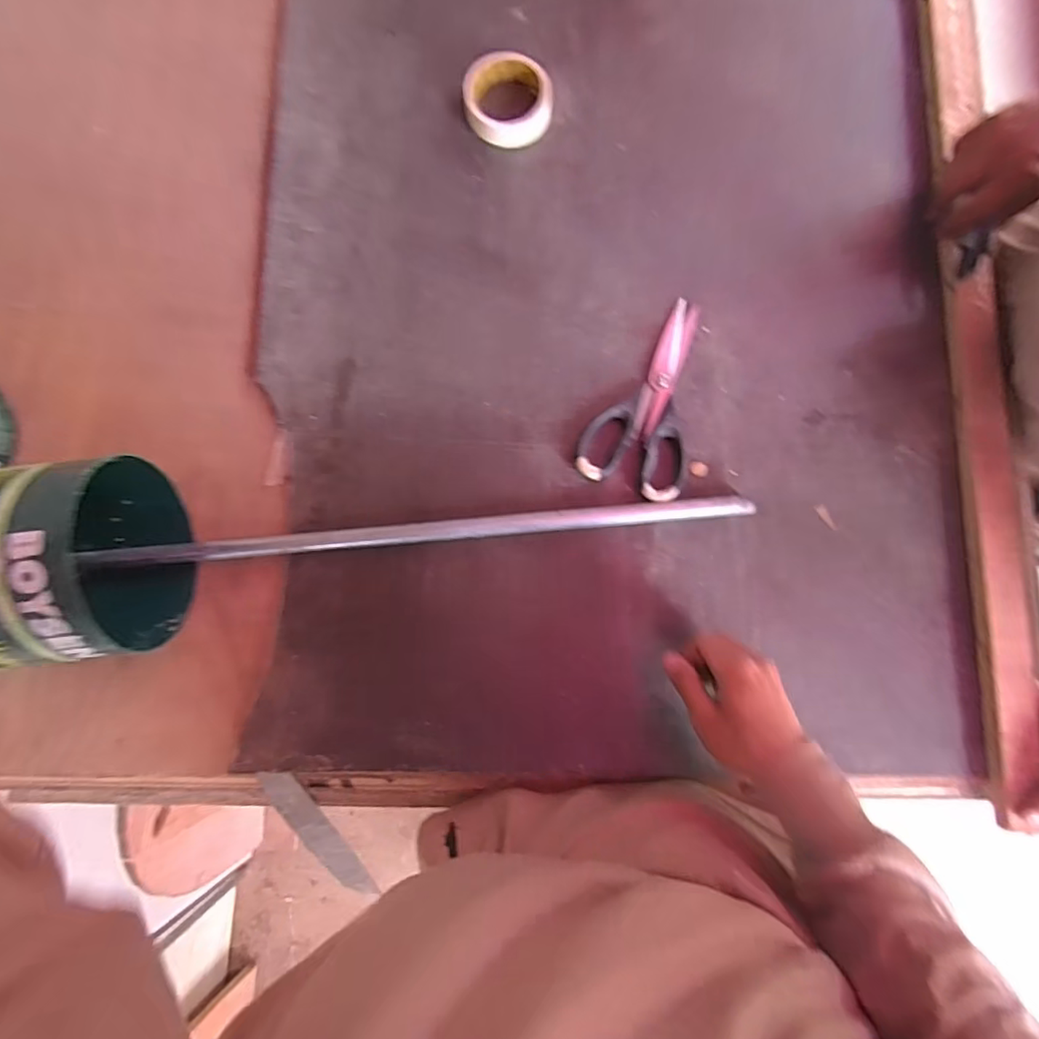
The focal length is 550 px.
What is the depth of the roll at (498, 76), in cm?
60.2
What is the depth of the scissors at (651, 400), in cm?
56.6
